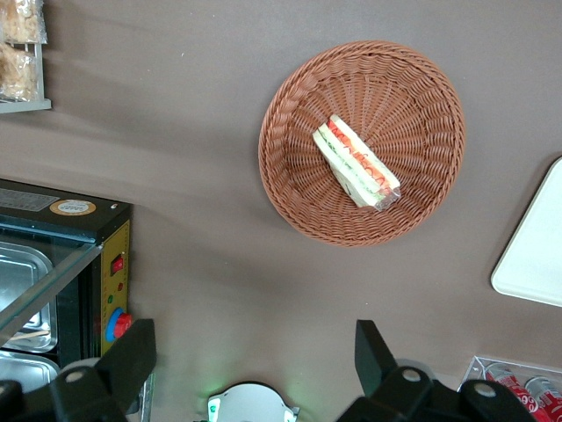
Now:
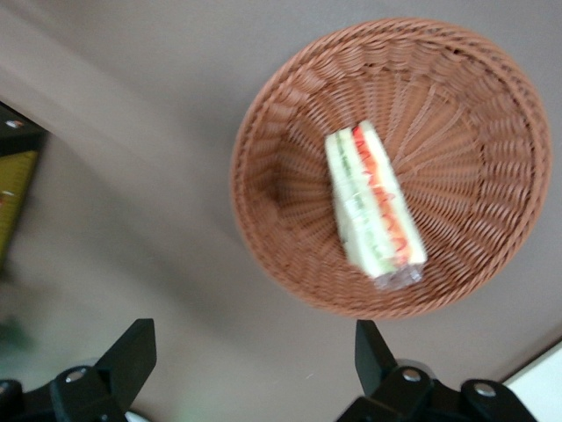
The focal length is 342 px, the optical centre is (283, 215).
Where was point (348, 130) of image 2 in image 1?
[324, 125]
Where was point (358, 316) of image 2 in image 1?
[380, 242]
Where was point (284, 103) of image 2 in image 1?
[278, 125]
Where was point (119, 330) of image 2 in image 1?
[222, 324]
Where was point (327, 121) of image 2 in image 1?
[309, 124]
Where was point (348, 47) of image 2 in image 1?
[305, 78]
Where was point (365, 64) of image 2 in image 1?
[319, 81]
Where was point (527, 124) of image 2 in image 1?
[431, 78]
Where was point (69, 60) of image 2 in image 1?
[132, 152]
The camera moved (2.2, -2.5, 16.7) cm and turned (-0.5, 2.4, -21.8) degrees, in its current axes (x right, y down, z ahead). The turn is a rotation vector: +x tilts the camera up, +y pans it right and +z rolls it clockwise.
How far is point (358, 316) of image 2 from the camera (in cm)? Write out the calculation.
Match in image 1: (380, 242)
Lens distortion: small
Corrected for the turn = (380, 242) rotated by (0.5, -2.4, 21.8) degrees = (349, 270)
Parallax in y = 270 - 316 = -46 px
Pixels from centre = 270 - 215 = 55 px
Depth = (focal length × move down - pixels from centre × move ahead) / parallax = (342 × (-2.5) - 55 × 16.7) / (-46) = (-855 - 918.5) / (-46) = -1773.5 / (-46) = 38.6 cm
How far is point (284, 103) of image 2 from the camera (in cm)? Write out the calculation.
Match in image 1: (278, 125)
Lens distortion: small
Corrected for the turn = (278, 125) rotated by (0.5, -2.4, 21.8) degrees = (298, 124)
Parallax in y = 124 - 103 = 21 px
Pixels from centre = 124 - 215 = -91 px
Depth = (focal length × move down - pixels from centre × move ahead) / parallax = (342 × (-2.5) - (-91) × 16.7) / 21 = (-855 - (-1519.7)) / 21 = 664.7 / 21 = 31.7 cm
